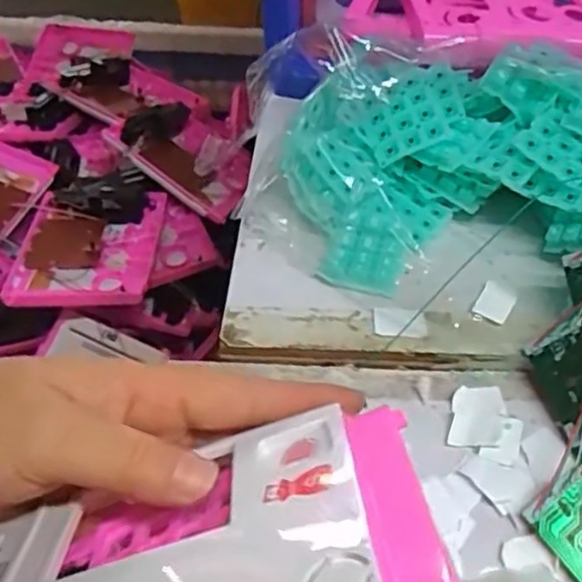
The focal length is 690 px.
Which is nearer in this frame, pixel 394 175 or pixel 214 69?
pixel 394 175

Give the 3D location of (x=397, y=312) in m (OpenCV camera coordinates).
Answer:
(0.064, 0.012, 0.403)

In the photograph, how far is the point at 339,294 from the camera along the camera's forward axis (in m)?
0.417

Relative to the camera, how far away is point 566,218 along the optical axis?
40.9 centimetres

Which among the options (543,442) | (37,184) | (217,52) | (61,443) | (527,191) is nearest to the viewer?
(61,443)

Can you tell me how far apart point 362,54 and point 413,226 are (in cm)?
11.5

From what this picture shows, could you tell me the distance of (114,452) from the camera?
23.0cm

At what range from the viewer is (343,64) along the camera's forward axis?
1.415 ft

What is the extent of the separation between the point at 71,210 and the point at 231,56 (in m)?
0.512

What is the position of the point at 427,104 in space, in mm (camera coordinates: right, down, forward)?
(89, -121, 436)

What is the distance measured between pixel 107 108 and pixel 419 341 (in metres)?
0.652

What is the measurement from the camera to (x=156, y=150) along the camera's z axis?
32.45 inches

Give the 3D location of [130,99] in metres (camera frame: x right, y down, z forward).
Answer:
(-0.206, -0.253, 0.939)

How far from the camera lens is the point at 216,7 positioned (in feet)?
5.811

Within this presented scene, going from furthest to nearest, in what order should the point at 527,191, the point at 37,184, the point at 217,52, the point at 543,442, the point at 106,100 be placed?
1. the point at 217,52
2. the point at 106,100
3. the point at 37,184
4. the point at 527,191
5. the point at 543,442

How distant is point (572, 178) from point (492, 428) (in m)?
0.158

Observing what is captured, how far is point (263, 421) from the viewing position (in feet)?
0.843

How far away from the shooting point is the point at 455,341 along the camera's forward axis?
15.33 inches

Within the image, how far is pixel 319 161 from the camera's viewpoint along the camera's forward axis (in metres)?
0.429

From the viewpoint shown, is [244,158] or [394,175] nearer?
[394,175]

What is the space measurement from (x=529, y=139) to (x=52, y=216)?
0.539m

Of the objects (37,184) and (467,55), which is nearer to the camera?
(467,55)

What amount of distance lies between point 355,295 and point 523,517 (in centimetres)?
15.8
